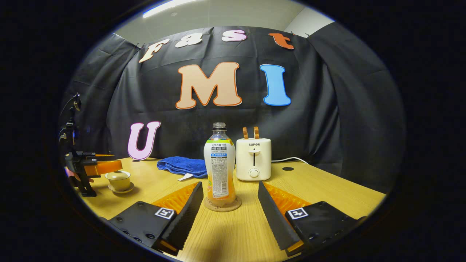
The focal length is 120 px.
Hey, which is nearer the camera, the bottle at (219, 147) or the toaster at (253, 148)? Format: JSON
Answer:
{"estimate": "bottle"}
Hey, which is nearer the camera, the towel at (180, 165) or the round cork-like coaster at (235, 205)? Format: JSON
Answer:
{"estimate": "round cork-like coaster"}
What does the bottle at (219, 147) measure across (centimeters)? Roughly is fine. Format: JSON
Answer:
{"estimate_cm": 6}
